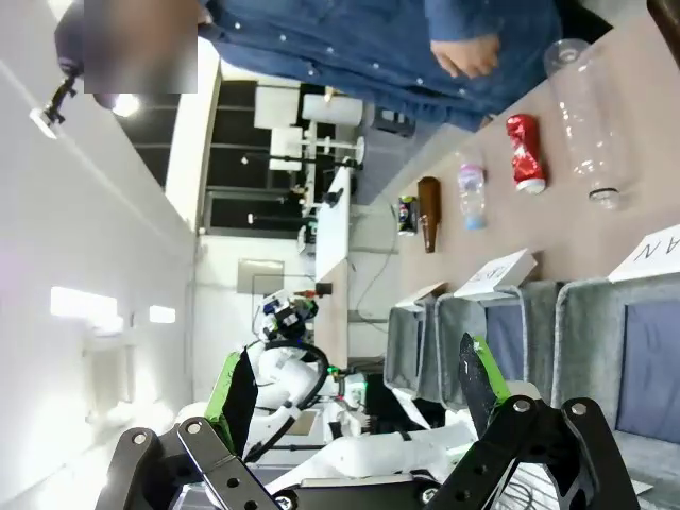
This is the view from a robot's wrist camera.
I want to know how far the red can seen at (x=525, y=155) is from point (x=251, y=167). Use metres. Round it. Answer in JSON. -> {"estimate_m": 5.0}
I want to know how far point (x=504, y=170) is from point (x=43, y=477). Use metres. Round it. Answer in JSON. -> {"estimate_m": 2.6}
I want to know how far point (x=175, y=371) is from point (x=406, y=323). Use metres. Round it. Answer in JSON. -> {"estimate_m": 4.0}
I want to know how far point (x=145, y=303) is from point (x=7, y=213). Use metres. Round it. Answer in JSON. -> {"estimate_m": 2.1}
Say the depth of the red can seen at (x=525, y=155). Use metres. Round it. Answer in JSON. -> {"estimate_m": 0.6}
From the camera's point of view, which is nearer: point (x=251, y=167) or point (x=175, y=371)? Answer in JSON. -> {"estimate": "point (x=175, y=371)"}
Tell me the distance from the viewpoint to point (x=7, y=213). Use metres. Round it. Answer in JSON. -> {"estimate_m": 1.5}
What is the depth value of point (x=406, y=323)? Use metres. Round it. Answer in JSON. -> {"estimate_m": 1.1}
